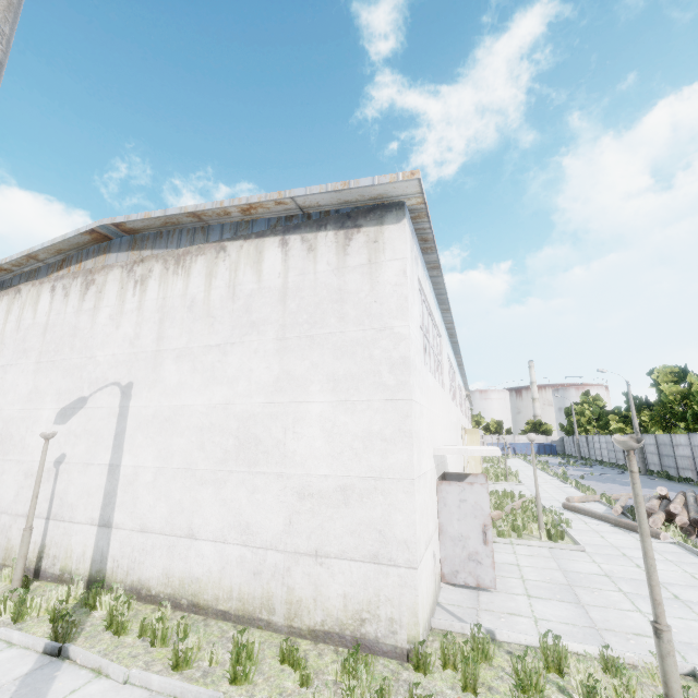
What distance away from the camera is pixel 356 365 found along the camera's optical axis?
665 cm

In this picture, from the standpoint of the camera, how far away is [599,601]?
730cm

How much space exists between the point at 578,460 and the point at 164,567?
61.1 m

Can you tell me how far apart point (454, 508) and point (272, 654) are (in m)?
4.72

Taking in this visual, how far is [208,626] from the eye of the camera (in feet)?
20.4

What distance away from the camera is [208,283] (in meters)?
8.46

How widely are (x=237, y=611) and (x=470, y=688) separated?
403 cm

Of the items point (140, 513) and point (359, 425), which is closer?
point (359, 425)

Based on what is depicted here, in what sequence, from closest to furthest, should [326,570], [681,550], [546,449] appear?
[326,570]
[681,550]
[546,449]

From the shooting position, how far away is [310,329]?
7184mm

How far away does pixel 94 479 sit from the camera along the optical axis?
8.27 m

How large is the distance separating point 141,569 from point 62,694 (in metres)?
2.74

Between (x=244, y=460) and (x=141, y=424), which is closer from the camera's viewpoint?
(x=244, y=460)

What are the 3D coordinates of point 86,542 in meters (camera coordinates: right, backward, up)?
(-5.94, -7.91, -4.39)

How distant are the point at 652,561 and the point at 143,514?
28.7 feet

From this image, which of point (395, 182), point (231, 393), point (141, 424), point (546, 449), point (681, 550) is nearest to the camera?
point (395, 182)

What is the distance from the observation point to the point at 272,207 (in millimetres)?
7883

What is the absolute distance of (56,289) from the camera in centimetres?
1056

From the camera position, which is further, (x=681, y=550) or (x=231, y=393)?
(x=681, y=550)

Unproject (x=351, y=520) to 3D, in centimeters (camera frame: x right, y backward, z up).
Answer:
(5, -602, -296)

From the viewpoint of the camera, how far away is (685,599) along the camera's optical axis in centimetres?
744

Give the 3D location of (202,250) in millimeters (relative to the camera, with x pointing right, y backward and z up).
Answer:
(-3697, -8797, 2488)

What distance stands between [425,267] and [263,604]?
8604 millimetres
